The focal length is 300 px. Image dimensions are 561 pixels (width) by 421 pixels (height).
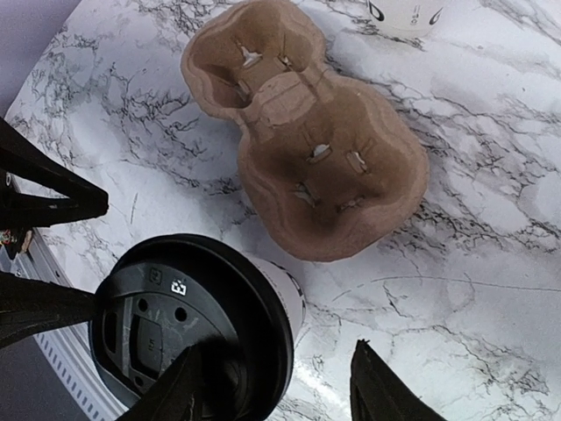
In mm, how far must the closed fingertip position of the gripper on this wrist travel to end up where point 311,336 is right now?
120

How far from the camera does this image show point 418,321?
0.607 feet

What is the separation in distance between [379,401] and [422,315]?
0.144 metres

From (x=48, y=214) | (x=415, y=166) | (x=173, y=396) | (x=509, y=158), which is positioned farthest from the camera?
(x=509, y=158)

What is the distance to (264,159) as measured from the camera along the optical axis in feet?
0.658

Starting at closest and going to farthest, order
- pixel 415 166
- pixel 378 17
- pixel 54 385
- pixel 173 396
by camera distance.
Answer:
pixel 173 396 < pixel 415 166 < pixel 378 17 < pixel 54 385

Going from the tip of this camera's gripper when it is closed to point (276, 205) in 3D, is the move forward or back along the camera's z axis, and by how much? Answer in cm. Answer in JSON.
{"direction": "forward", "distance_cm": 8.8}

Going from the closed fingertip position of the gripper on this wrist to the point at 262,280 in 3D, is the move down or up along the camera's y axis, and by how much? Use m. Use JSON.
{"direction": "up", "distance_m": 0.027}

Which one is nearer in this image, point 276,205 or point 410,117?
point 276,205

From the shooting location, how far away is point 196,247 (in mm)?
105

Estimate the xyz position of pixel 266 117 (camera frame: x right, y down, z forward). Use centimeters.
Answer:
(-0.5, -5.8, 18.9)

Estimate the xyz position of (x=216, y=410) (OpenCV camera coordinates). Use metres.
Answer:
(-0.020, 0.070, 0.088)

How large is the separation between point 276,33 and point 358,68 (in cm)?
7.3

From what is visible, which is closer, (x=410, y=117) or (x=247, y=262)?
(x=247, y=262)

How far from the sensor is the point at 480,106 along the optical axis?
192 mm

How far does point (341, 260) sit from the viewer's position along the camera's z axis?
206mm

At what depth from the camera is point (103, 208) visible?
12.7cm

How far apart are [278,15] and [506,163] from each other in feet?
0.692

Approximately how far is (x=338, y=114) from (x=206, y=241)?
141mm

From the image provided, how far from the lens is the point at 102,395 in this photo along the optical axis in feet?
0.811

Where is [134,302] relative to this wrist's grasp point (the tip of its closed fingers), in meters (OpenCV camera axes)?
(-0.052, -0.017, 0.006)

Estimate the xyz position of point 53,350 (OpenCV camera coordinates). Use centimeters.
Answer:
(-27.2, 17.5, 27.5)

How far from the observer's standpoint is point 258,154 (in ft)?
0.641

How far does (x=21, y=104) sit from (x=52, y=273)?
1.045 feet

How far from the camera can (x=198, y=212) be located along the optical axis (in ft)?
0.792

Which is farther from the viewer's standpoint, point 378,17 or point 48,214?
point 378,17

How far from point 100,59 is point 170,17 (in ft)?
0.367
